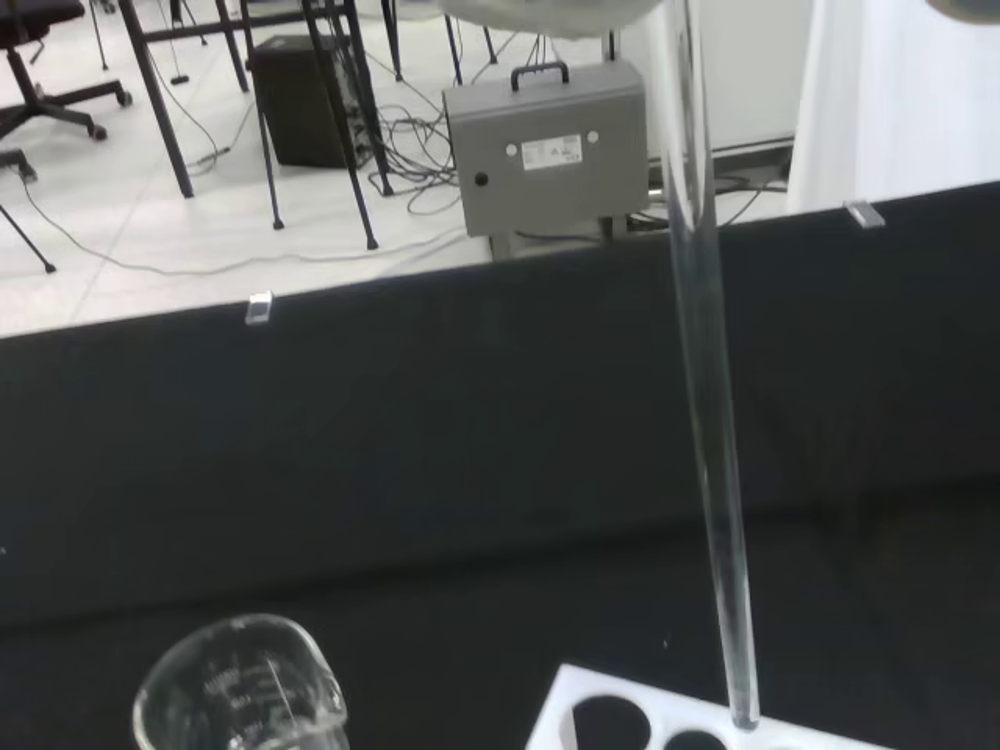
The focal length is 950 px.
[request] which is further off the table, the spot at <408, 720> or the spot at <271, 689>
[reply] the spot at <271, 689>
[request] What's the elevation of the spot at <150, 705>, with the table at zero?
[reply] around 93 mm
